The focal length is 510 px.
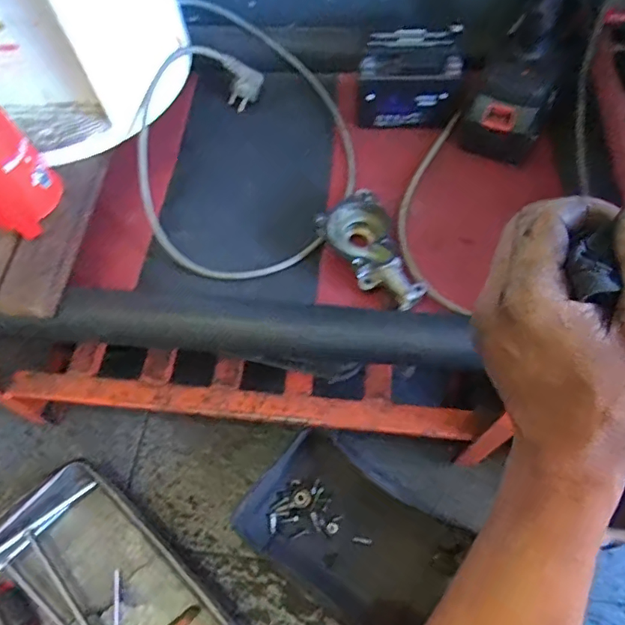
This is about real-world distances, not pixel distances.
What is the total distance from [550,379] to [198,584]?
1.896 ft

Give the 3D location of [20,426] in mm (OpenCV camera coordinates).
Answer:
(-454, 177, 787)

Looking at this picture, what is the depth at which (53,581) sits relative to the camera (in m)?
0.659

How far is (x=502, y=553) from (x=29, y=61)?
0.539m

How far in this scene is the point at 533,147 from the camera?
52.3 cm

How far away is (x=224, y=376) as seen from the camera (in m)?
0.665

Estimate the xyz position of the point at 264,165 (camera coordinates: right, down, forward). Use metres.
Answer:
(-0.058, -0.178, 0.616)

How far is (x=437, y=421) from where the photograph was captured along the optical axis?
617mm

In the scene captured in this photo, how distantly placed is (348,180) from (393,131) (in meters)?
0.087

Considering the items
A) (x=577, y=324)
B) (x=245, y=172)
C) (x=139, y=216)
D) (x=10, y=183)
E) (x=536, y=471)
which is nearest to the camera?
(x=577, y=324)

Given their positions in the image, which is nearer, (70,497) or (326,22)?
(326,22)

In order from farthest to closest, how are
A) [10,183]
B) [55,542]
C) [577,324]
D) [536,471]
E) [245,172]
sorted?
[55,542] > [245,172] > [10,183] > [536,471] > [577,324]

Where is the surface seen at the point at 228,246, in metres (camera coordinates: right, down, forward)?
(-0.094, -0.075, 0.570)

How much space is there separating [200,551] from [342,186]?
518 mm

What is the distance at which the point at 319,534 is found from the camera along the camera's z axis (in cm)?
68.8

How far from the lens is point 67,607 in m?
0.644

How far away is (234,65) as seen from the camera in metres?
0.590

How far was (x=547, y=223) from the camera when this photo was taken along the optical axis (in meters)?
0.221

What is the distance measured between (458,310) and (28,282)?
37.8 cm

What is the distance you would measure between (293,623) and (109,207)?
55.2 cm

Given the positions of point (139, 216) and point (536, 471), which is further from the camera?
point (139, 216)

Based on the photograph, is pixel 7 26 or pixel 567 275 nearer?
pixel 567 275

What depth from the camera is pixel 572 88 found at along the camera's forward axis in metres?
0.501
